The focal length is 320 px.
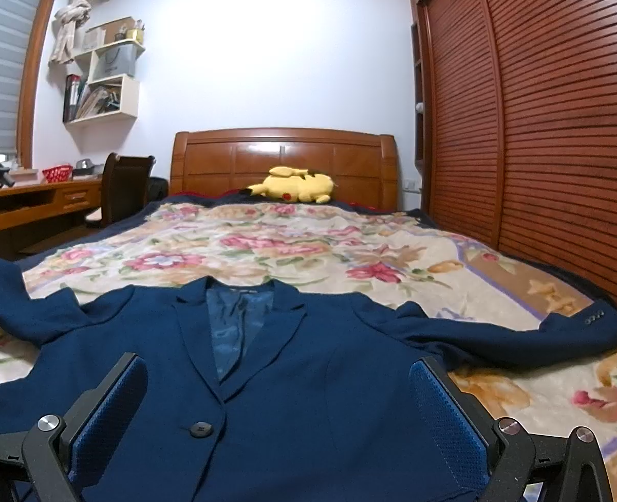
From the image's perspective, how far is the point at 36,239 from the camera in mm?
1184

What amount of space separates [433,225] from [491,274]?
892 millimetres

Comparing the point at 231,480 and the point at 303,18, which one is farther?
the point at 303,18

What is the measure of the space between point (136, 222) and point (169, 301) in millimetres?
1032

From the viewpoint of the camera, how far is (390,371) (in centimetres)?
29.9

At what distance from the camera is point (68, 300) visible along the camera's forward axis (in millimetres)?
360

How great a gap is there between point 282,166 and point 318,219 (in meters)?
0.59

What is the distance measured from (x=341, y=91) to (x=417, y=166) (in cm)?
71.3

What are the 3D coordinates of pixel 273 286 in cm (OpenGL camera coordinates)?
(-6.3, -6.4, -56.2)

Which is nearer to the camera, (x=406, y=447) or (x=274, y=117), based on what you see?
(x=406, y=447)

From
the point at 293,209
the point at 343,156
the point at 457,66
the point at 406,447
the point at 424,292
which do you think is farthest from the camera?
the point at 343,156

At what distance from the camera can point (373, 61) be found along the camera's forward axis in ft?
6.12

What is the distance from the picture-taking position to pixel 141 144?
1944mm

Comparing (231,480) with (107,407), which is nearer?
(107,407)

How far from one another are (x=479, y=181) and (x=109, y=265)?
1306 mm

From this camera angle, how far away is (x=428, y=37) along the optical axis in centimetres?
141.7

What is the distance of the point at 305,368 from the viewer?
32.1 cm

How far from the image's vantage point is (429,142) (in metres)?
1.58

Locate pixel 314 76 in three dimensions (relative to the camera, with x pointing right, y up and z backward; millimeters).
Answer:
(61, 1164, -1890)

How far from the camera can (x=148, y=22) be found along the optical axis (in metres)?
1.71

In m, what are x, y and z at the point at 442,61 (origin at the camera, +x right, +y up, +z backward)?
(0.723, 0.993, -1.343)

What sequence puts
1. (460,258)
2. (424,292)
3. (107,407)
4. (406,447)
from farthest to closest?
(460,258)
(424,292)
(406,447)
(107,407)

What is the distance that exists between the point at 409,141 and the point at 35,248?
7.530 feet
